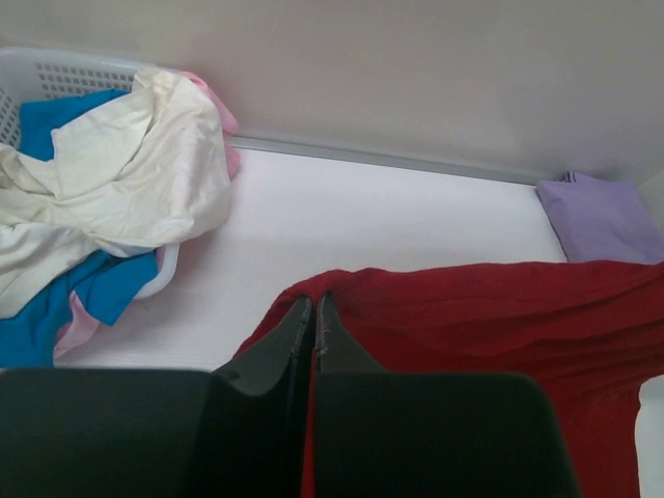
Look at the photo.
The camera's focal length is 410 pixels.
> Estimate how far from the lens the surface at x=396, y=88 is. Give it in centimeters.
Depth: 62.6 cm.
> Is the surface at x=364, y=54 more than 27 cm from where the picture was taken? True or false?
True
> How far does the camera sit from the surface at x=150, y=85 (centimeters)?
That's 54.2 cm.
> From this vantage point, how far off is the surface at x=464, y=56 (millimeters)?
Looks like 583 mm.
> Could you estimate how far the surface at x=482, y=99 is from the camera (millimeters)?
Its depth is about 654 mm.
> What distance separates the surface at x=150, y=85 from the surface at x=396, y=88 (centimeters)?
Best guess: 35.4 cm.
